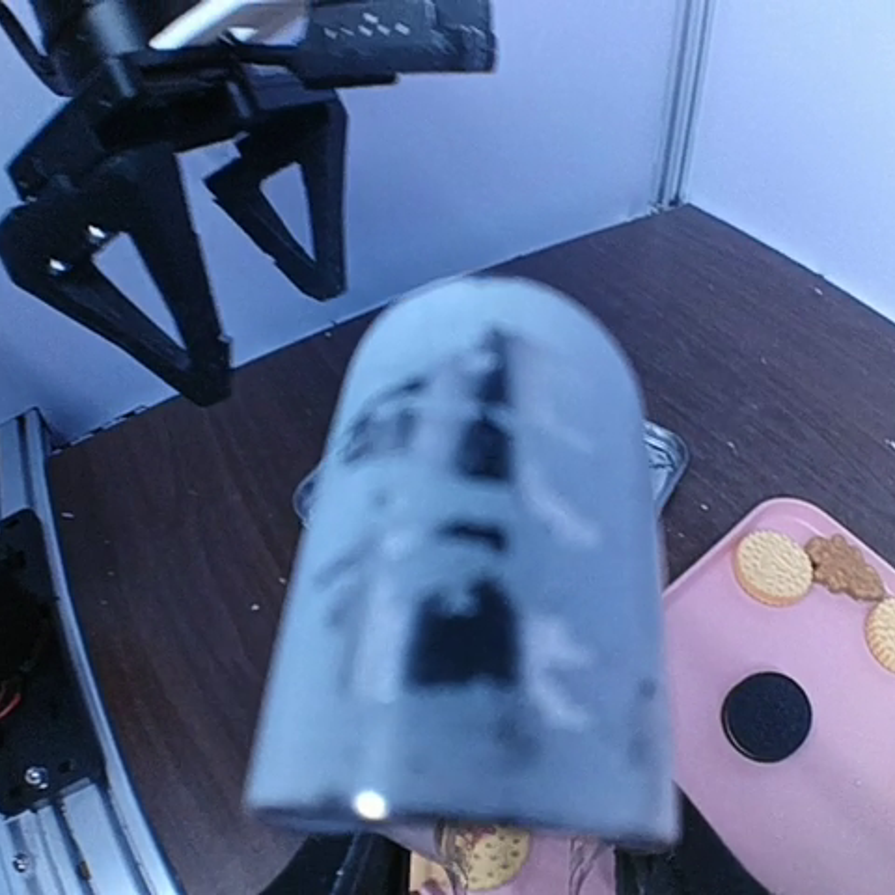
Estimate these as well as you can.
Does dragging the round tan cookie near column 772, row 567 rightward take it away from the middle of the image?
Yes
Which of the gripper's sides, left or right, faces away from the round tan cookie from the wrist camera's view?
Left
